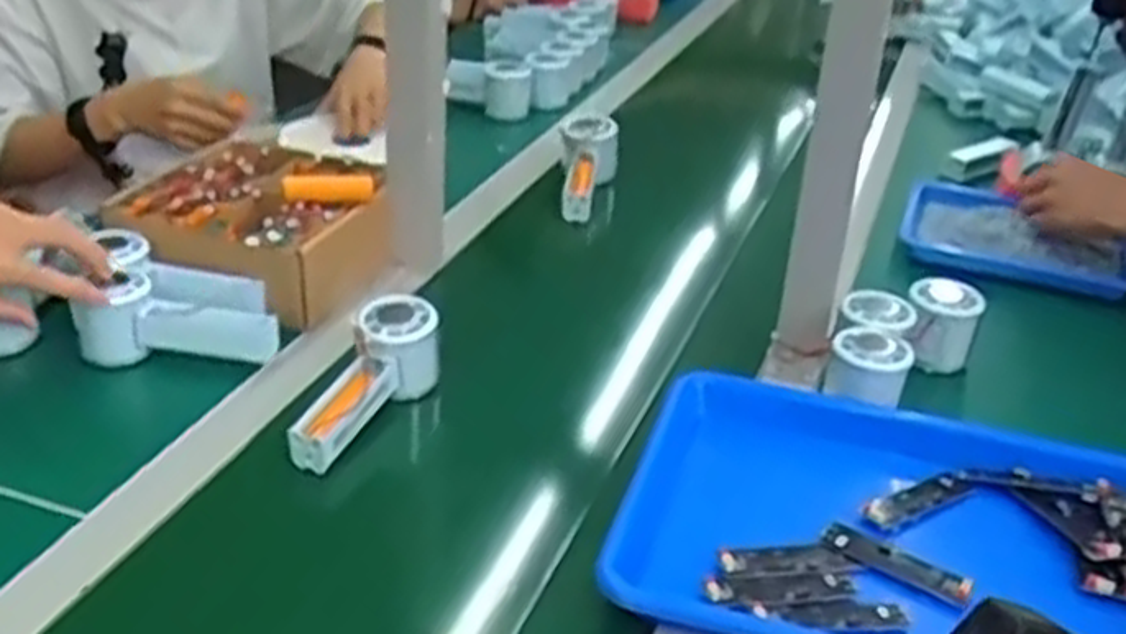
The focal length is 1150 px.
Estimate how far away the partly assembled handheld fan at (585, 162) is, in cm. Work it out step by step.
Edges: (587, 114), (587, 222)
Real size ≈ 11.0 cm
Size in pixels = 222 − 114 = 108 px
Distance from the camera = focal length × real size / size in pixels = 1150 × 11.0 / 108 = 117.1 cm
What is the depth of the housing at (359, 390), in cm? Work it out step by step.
Edges: (424, 297), (318, 475)
Real size ≈ 14.5 cm
Size in pixels = √((424 − 318)² + (475 − 297)²) = 207 px
Distance from the camera = focal length × real size / size in pixels = 1150 × 14.5 / 207 = 80.6 cm
